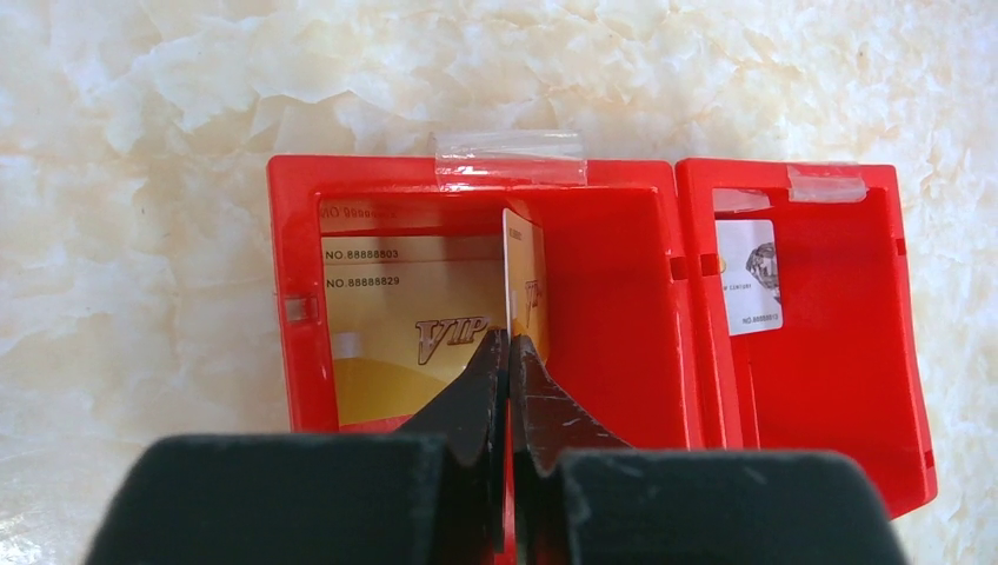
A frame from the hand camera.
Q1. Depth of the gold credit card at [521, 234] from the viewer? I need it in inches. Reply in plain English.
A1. About 6.4 in.

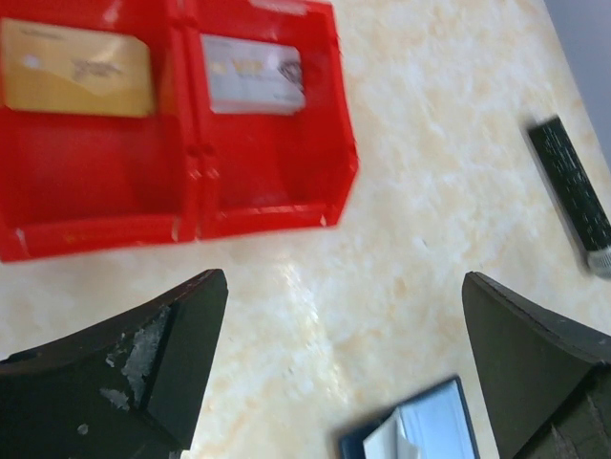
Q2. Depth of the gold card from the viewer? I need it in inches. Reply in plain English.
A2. About 11.7 in.

